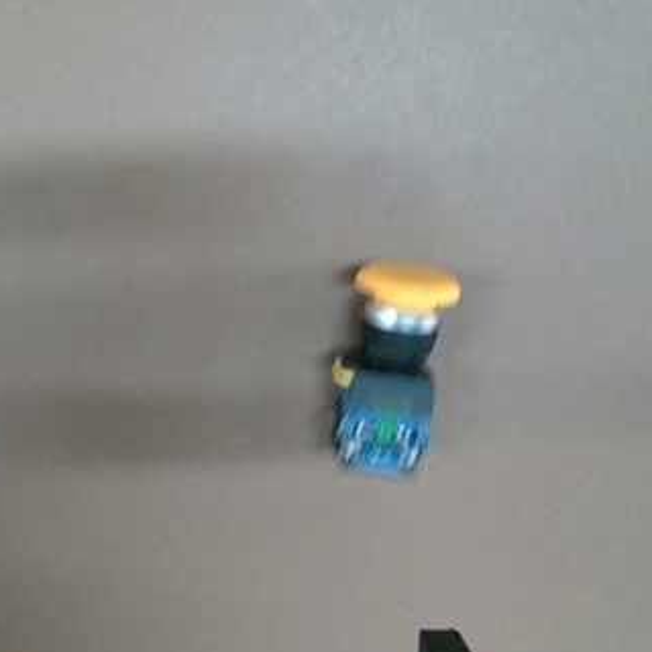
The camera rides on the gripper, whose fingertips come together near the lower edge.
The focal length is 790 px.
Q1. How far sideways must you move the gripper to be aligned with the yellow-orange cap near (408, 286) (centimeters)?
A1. right 8 cm

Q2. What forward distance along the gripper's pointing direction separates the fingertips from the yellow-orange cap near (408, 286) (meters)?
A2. approx. 0.14 m

